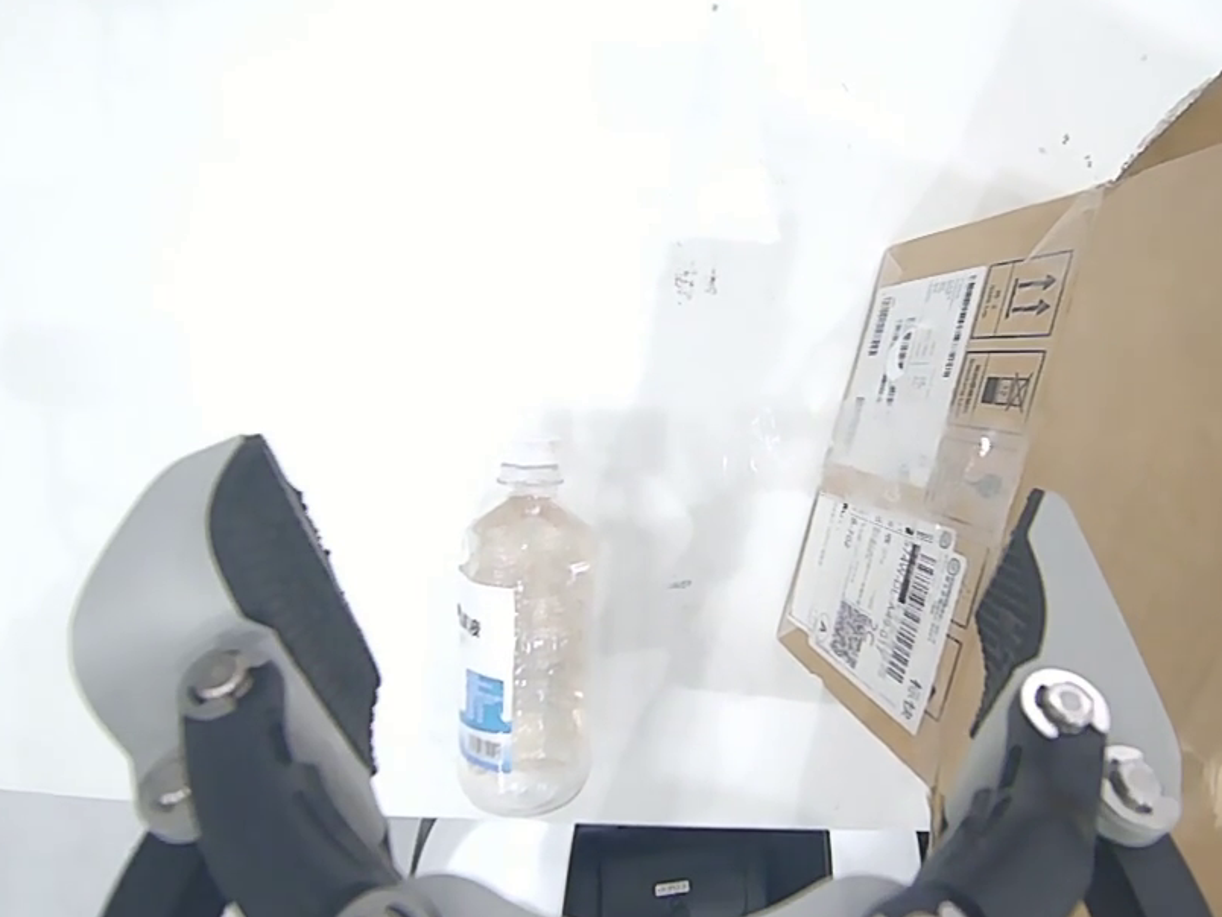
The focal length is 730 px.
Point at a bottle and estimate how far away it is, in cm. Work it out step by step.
Location: (526, 552)
Edge pixels: (520, 814), (528, 440)
Size in the image = sqrt((528 - 520)**2 + (814 - 440)**2) = 374 px
Actual size ~ 18.3 cm
Distance = focal length * actual size / size in the image = 730 * 18.3 / 374 = 35.7 cm
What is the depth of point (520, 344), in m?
0.373
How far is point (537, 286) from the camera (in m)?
0.371
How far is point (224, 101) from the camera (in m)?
0.326
